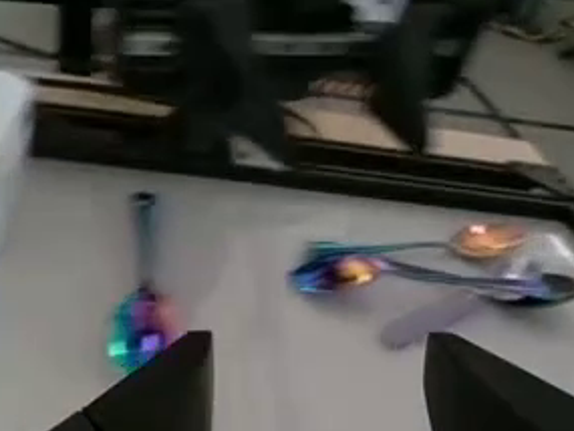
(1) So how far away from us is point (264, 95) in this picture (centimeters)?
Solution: about 29.2cm
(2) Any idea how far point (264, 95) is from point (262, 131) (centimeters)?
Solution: about 1.6cm
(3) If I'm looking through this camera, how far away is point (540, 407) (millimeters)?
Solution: about 78mm
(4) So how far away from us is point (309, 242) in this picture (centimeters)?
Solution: about 52.5cm
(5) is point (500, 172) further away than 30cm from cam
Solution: yes
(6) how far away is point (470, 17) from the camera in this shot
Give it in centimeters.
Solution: about 33.8cm
